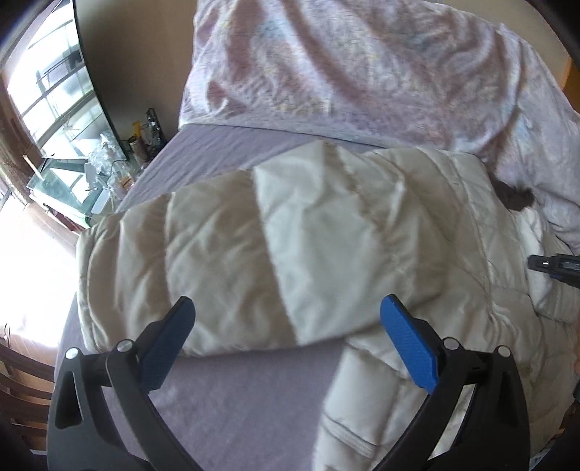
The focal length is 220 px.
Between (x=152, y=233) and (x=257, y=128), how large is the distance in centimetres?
22.1

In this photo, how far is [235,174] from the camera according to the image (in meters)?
0.229

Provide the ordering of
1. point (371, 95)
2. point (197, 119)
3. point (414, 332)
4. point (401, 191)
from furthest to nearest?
point (197, 119) > point (371, 95) > point (401, 191) > point (414, 332)

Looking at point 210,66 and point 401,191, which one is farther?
point 210,66

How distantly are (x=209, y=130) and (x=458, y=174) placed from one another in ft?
1.269

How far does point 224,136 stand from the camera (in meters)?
0.298

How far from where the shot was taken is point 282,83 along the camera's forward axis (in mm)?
279

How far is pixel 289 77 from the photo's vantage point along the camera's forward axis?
0.891 feet

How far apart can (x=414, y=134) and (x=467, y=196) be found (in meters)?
0.123

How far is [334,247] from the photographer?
0.170 metres

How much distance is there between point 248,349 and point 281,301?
0.044 m

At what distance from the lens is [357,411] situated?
0.116m

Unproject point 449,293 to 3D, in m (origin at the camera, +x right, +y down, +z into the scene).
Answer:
(0.143, 0.051, 0.157)

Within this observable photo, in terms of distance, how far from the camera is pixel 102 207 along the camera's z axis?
54.9 centimetres

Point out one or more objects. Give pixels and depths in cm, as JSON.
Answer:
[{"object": "rumpled pale pink duvet", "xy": [363, 65], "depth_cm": 23.2}, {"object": "purple bed sheet", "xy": [254, 399], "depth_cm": 14.1}]

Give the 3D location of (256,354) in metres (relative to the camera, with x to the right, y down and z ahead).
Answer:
(-0.026, 0.095, 0.160)

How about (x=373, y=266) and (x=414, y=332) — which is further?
(x=373, y=266)

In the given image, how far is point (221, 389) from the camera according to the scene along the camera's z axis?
5.63 inches
